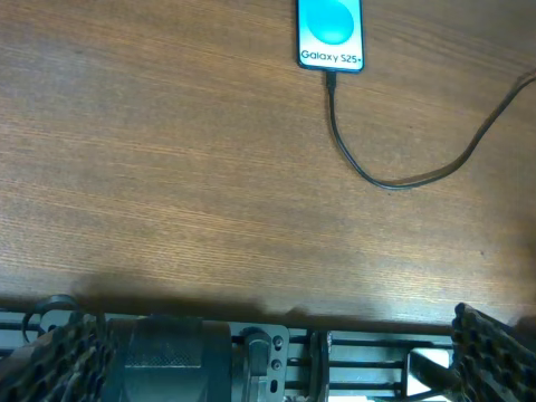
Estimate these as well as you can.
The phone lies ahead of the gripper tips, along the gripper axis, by 14 in.
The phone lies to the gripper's right.
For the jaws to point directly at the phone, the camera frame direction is up.
